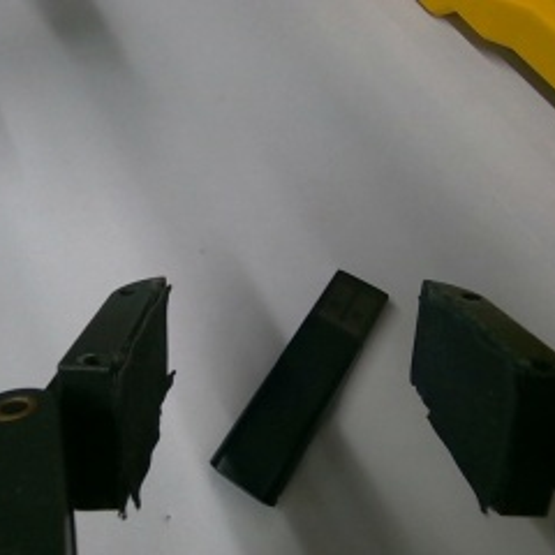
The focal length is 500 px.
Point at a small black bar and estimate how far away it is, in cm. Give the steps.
Pixel: (264, 445)
Opposite edges: (241, 484), (362, 281)
Size in the image = √((362 - 241)² + (484 - 281)²) = 236 px
Physical size ≈ 6.0 cm
Distance = focal length · physical size / size in the image = 500 · 6.0 / 236 = 12.7 cm
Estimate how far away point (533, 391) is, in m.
0.067
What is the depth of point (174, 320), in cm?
14.6
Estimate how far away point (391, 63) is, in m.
0.174
